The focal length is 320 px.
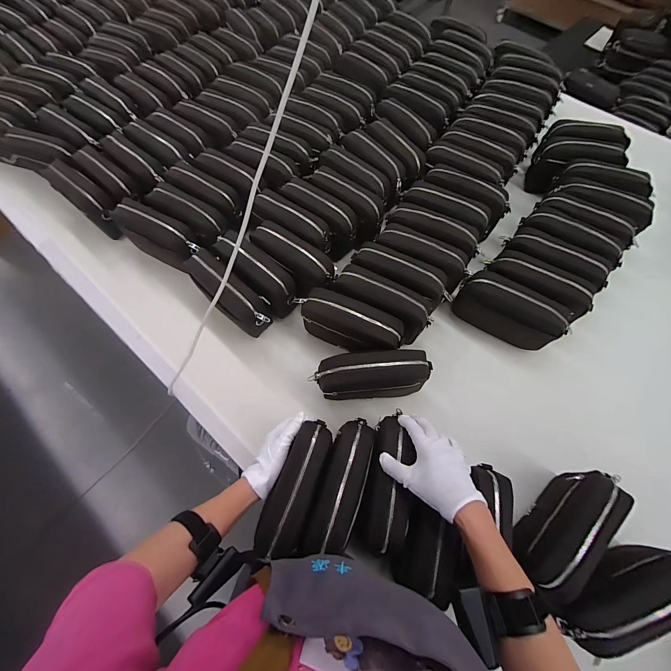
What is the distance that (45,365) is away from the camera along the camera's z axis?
156.3cm

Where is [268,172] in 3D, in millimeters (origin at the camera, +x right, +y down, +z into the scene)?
(-150, -365, 709)

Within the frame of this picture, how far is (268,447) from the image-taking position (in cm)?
49.0

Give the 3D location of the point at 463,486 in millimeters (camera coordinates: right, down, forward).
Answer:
(167, 197, 411)

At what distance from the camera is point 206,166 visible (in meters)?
0.744

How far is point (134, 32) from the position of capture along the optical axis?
94.3 cm

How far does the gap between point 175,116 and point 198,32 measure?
0.396 m

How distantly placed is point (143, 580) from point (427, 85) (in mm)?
1124

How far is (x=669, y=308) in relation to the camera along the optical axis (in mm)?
912

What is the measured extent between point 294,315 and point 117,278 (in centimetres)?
42.6

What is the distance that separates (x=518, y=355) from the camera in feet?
2.164

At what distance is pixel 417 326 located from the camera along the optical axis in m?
0.585

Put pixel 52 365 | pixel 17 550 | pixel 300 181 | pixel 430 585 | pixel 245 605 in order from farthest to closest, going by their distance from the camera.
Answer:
pixel 52 365
pixel 17 550
pixel 300 181
pixel 430 585
pixel 245 605

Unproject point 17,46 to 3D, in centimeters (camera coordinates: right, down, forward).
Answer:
(-90.7, -82.5, 90.1)

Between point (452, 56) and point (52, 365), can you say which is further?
point (52, 365)

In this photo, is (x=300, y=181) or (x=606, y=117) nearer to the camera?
(x=300, y=181)

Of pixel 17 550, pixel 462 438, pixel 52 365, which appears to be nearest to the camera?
pixel 462 438

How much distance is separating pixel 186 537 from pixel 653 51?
1.978m

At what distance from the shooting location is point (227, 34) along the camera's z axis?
0.944 metres

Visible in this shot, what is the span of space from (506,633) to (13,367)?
211.1 cm

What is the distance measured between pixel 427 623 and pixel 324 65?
116.4cm

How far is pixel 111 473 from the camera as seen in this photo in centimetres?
125.7

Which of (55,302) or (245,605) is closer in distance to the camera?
(245,605)
